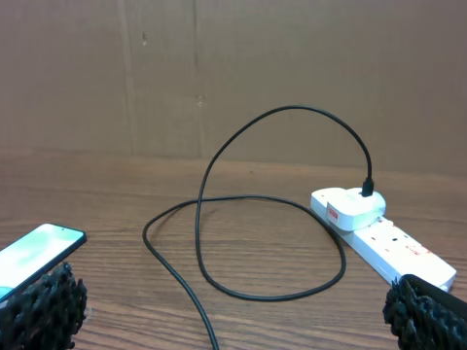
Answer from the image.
**How much more forward travel do the fingers need to be level with the phone at pixel (x=11, y=270)? A rough figure will do.**
I'd say 20 cm.

**Before grasping the phone at pixel (x=11, y=270), should you move the gripper right?**
no

